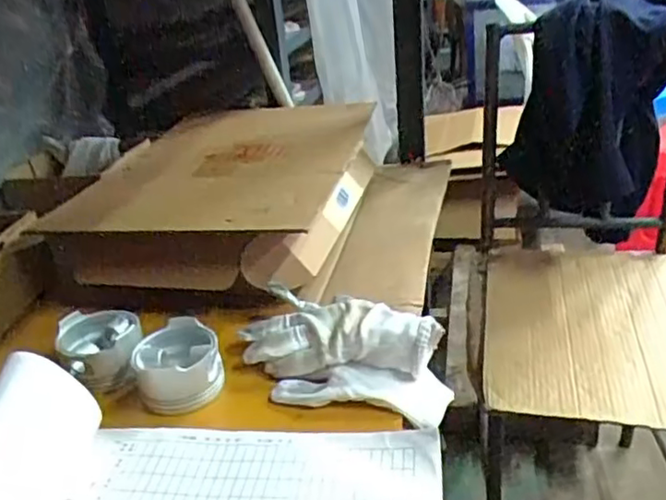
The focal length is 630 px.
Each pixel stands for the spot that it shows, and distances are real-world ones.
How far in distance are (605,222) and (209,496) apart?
95.7 centimetres

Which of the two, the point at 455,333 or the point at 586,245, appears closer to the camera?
the point at 455,333

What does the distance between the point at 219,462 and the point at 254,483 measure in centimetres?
3.8

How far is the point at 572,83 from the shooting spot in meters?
1.054

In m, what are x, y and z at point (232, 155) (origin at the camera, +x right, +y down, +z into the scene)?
(-0.138, -0.131, 0.865)

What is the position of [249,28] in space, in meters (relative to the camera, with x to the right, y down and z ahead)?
(-0.129, -0.344, 0.970)

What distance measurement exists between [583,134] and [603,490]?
726 millimetres

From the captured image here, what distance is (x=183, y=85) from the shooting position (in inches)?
46.84

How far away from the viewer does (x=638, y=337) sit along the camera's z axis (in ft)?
3.092

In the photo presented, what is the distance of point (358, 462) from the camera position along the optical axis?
1.549ft

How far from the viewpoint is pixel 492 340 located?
953 millimetres

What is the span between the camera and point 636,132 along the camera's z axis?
115.8 cm

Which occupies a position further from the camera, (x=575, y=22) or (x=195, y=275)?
(x=575, y=22)

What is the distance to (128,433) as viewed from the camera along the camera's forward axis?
520mm

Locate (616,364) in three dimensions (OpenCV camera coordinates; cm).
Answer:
(40.5, 16.4, 89.3)

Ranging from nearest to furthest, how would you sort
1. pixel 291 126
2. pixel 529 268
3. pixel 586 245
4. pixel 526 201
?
pixel 291 126
pixel 529 268
pixel 526 201
pixel 586 245

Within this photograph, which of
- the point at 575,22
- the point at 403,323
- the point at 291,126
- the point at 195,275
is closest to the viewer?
the point at 403,323

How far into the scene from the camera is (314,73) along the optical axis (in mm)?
1354

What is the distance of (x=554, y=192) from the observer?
1.181 metres

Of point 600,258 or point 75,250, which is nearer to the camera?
point 75,250

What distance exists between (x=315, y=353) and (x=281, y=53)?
731 millimetres

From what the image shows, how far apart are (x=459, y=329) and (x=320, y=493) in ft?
3.974

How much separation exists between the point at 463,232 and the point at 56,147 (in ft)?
4.355
